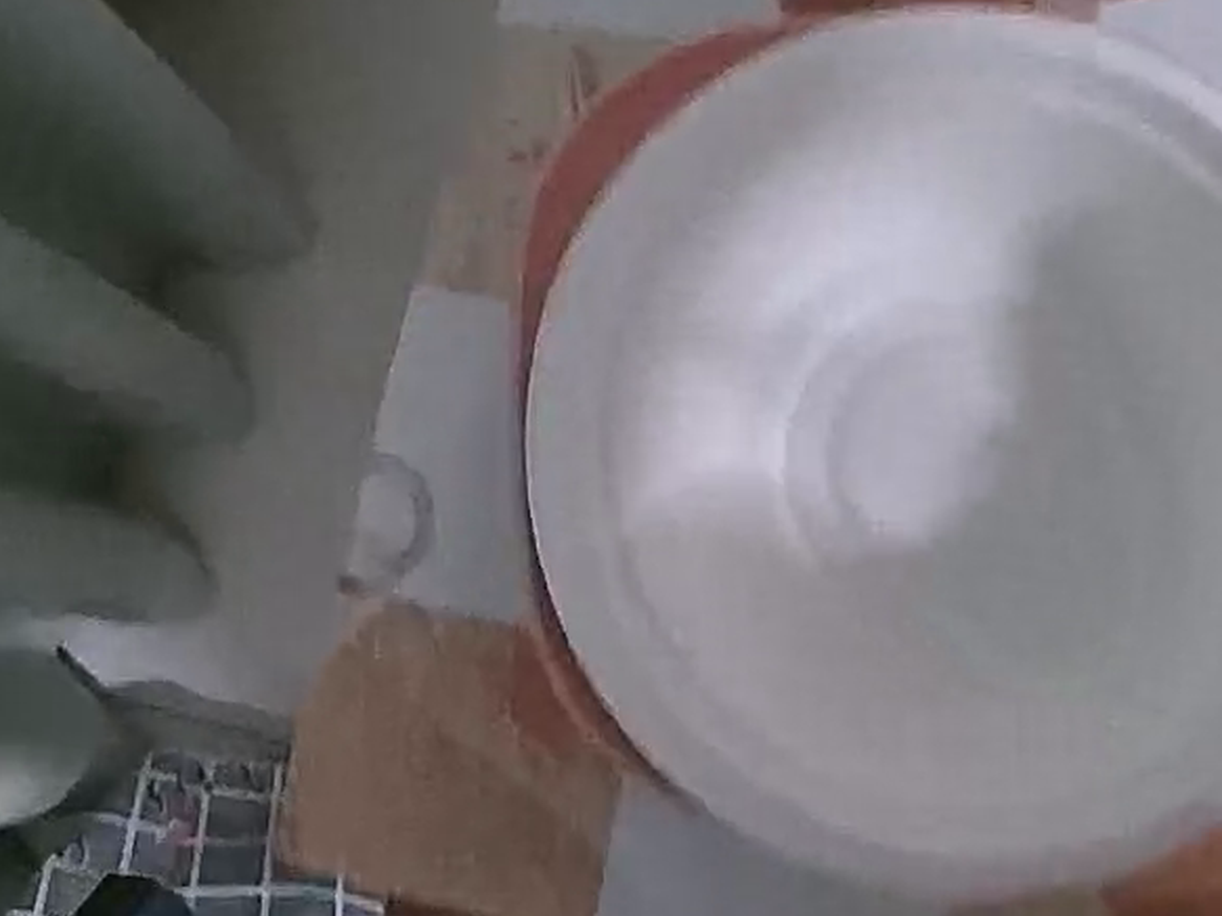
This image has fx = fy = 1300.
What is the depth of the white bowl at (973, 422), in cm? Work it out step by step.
Real span ≈ 14.5 cm
Edges: (894, 12), (1037, 890)
Apparent span = √((1037 − 894)² + (890 − 12)²) = 890 px
Depth = focal length × real span ÷ apparent span = 1300 × 14.5 ÷ 890 = 21.2 cm
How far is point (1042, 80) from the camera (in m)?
0.210
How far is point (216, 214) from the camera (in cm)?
73.4
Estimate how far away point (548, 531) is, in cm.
19.8
